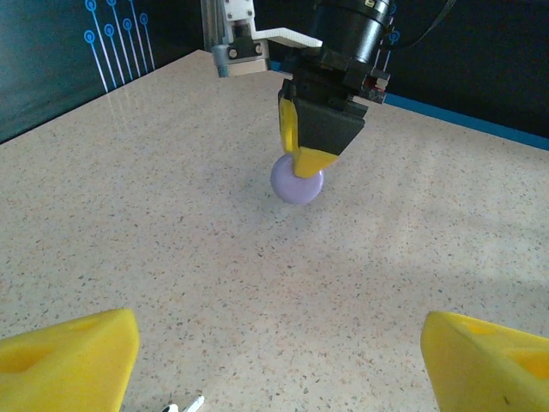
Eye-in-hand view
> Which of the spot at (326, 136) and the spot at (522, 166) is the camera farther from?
spot at (522, 166)
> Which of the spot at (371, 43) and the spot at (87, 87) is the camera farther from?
spot at (87, 87)
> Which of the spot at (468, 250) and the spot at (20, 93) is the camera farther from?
spot at (20, 93)
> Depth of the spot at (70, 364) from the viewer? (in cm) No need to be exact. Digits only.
6
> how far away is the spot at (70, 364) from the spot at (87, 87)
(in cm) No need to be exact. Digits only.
56
